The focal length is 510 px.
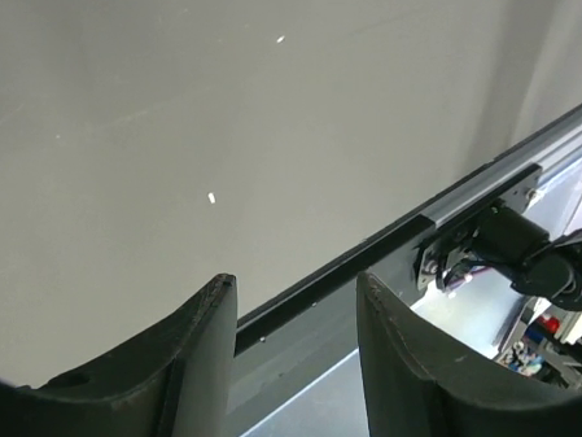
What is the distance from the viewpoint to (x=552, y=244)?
0.48m

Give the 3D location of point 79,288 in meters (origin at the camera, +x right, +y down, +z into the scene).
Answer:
(-0.106, 0.035, 0.253)

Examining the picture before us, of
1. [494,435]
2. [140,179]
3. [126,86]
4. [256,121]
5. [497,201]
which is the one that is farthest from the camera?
[497,201]

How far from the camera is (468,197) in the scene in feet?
1.62

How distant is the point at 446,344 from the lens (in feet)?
0.30

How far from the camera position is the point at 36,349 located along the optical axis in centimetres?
25.7

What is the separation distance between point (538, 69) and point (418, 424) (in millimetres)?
455

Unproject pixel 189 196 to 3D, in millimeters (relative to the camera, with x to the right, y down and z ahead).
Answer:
(-53, -12, 266)

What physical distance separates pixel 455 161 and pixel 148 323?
0.29 m

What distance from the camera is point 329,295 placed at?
1.396 ft

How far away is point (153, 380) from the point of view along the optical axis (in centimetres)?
7.3

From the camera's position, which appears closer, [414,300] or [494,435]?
[494,435]

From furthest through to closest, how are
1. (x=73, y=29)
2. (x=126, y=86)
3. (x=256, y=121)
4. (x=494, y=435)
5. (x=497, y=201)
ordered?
1. (x=497, y=201)
2. (x=256, y=121)
3. (x=126, y=86)
4. (x=73, y=29)
5. (x=494, y=435)

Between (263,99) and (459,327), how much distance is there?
22.59 inches

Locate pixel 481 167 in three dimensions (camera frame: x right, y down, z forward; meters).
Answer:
(0.185, -0.049, 0.491)

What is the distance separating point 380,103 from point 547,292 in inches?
10.37

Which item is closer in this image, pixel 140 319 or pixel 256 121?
pixel 256 121

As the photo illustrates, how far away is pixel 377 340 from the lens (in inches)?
4.26

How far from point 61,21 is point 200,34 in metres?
0.06

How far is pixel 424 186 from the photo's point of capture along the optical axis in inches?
16.95

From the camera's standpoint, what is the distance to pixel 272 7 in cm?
23.3

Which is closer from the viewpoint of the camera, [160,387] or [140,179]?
[160,387]

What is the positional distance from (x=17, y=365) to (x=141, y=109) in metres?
0.15
